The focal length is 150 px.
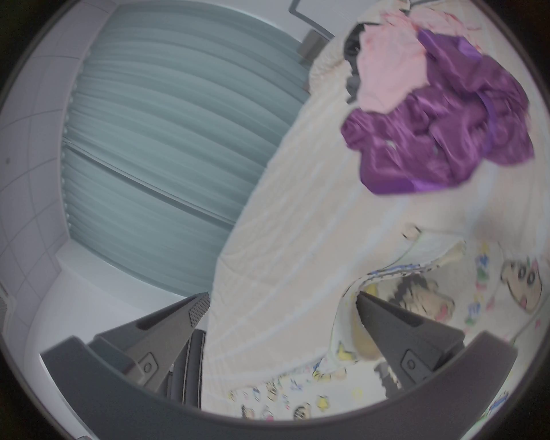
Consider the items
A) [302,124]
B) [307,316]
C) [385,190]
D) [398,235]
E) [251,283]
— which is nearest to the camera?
[398,235]

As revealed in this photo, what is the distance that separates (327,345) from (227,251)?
3.235 ft

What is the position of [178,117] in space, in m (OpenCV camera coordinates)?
(-0.775, -0.837, 0.914)

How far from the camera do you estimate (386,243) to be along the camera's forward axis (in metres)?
0.145

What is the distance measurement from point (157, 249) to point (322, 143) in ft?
6.263

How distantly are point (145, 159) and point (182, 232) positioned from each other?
816 mm

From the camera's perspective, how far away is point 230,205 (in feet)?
4.443

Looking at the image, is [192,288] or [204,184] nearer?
[204,184]

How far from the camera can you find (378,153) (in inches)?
6.00

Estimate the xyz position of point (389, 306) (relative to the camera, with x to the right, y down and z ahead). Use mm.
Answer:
(55, 41, 54)

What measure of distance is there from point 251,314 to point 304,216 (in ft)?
0.963

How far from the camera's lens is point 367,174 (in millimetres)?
174

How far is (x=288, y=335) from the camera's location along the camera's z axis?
0.713 feet

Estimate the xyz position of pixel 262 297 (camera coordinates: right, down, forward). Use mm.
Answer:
(-30, 192, 351)

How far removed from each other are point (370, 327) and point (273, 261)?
1.045 ft

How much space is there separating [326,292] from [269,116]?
125.6 cm

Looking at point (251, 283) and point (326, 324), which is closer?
point (326, 324)

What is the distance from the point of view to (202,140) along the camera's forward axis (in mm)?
1048

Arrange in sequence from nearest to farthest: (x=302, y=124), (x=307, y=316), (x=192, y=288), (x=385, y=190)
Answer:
(x=385, y=190)
(x=307, y=316)
(x=302, y=124)
(x=192, y=288)

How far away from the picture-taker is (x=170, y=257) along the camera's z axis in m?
1.509

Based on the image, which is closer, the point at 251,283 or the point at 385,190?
the point at 385,190

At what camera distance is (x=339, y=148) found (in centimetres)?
29.4

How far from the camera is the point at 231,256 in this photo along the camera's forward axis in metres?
0.843
